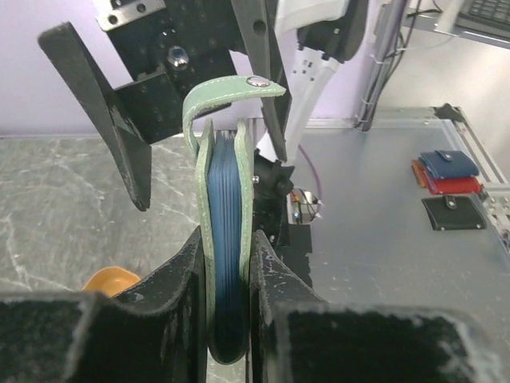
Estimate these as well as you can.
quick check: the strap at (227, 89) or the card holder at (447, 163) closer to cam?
the strap

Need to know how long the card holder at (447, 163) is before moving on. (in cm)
10.7 cm

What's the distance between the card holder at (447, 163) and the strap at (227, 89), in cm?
75.9 cm

